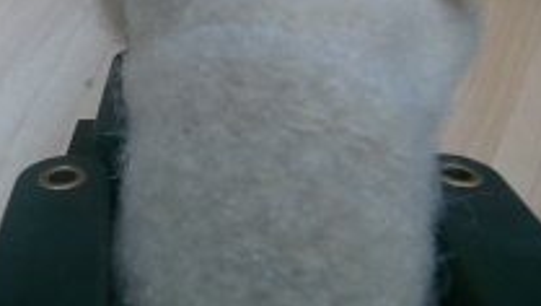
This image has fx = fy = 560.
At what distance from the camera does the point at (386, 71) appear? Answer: Around 0.074 m.
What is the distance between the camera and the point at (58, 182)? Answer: Around 0.079 m.
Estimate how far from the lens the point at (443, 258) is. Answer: Around 0.072 m.
